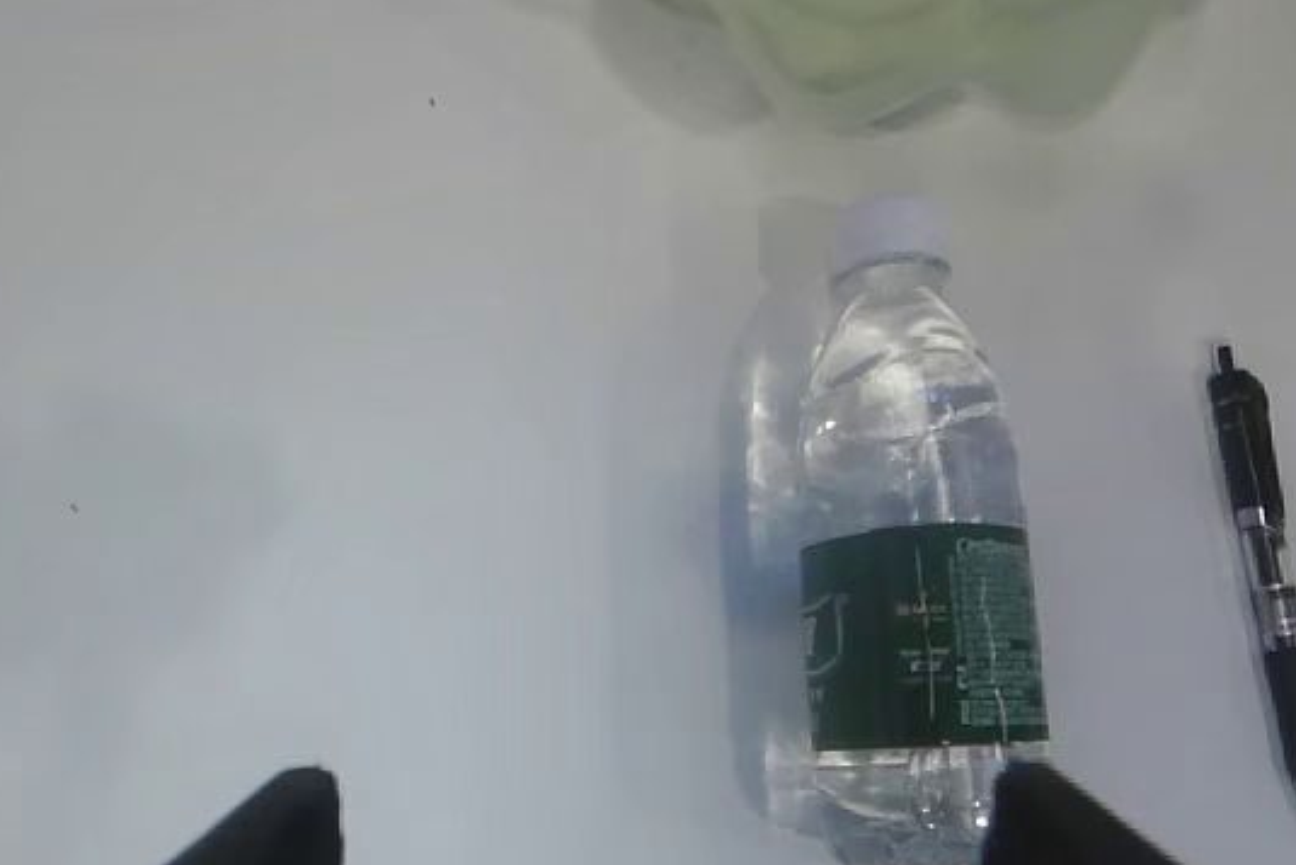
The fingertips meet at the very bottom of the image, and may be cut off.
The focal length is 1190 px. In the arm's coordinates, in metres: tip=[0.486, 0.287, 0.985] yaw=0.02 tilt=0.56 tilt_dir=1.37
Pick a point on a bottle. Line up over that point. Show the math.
Bottle: at (892, 493)
Going straight down, the gripper lands at: (547, 788)
Error right in the picture ≈ 0.082 m
Error up in the picture ≈ 0.074 m
Picture right, in the arm's axes = (cos(yaw), sin(yaw)) = (cos(0.02), sin(0.02)) = (1.000, 0.020)
Picture up, in the arm's axes = (-sin(yaw), cos(yaw)) = (-0.020, 1.000)
Move = error right × picture right + error up × picture up = 0.082 × (1.000, 0.020) + 0.074 × (-0.020, 1.000) = (0.081, 0.076) m
New position = tip + move = (0.486, 0.287) + (0.081, 0.076) = (0.567, 0.363) m
Length of the move = √(0.081² + 0.076²) = 0.111 m
Lined up before the move (within 0.02 m)? 0.111 ≥ 0.02, so no
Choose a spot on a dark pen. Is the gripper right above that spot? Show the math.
Dark pen: at (1236, 393)
Going straight down, the gripper lands at: (547, 788)
Error right in the picture ≈ 0.206 m
Error up in the picture ≈ 0.119 m
Picture right, in the arm's axes = (cos(yaw), sin(yaw)) = (cos(0.02), sin(0.02)) = (1.000, 0.020)
Picture up, in the arm's axes = (-sin(yaw), cos(yaw)) = (-0.020, 1.000)
Move = error right × picture right + error up × picture up = 0.206 × (1.000, 0.020) + 0.119 × (-0.020, 1.000) = (0.204, 0.123) m
New position = tip + move = (0.486, 0.287) + (0.204, 0.123) = (0.690, 0.410) m
Length of the move = √(0.204² + 0.123²) = 0.238 m
Lined up (within 0.02 m)? 0.238 ≥ 0.02, so no
